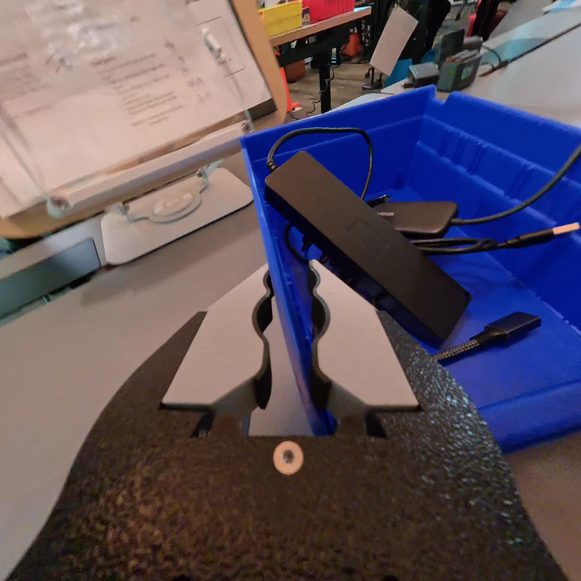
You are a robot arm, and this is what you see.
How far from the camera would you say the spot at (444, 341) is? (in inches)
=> The camera is 7.2 inches from the spot at (444, 341).
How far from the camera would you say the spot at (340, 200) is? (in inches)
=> The camera is 7.1 inches from the spot at (340, 200).
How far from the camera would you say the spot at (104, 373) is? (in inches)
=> The camera is 8.5 inches from the spot at (104, 373).
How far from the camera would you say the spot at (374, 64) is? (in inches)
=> The camera is 101.2 inches from the spot at (374, 64).
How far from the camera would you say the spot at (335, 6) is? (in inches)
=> The camera is 59.1 inches from the spot at (335, 6).
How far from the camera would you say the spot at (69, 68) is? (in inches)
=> The camera is 8.1 inches from the spot at (69, 68).
